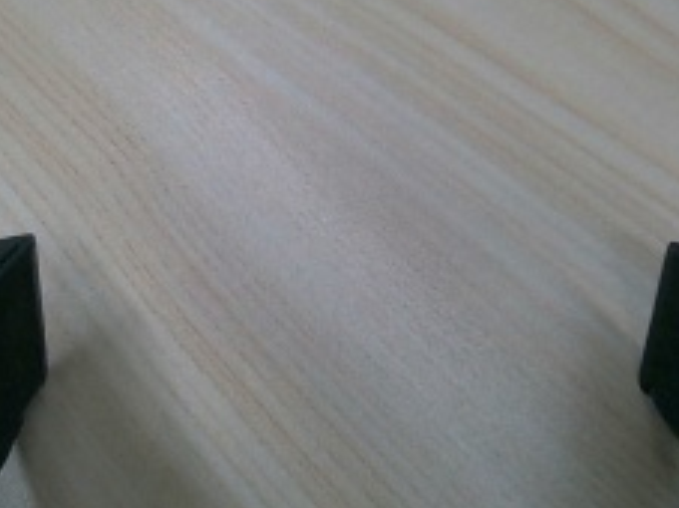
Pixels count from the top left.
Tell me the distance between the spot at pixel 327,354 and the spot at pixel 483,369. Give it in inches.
0.9in
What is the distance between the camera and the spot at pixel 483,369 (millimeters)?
102mm
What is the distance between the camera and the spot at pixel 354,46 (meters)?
0.126m
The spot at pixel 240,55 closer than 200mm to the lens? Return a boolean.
True
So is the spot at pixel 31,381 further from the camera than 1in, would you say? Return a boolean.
True
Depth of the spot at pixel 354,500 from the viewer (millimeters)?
93mm
